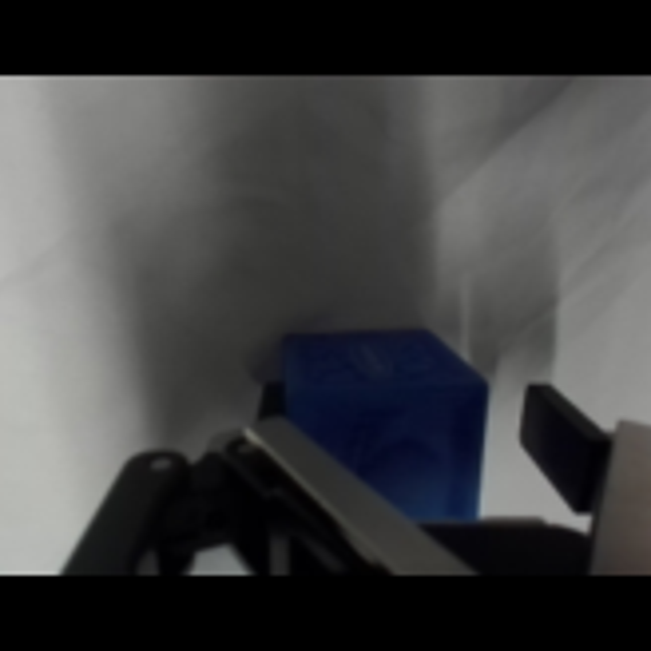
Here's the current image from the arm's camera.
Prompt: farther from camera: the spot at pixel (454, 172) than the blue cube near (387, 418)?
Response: yes

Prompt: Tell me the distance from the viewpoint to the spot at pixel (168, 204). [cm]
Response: 15.5

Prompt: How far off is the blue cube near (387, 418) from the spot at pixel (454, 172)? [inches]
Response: 3.5

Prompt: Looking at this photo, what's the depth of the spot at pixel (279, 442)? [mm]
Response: 102

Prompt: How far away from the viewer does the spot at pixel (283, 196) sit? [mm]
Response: 158

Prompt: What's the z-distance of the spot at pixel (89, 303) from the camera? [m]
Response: 0.160

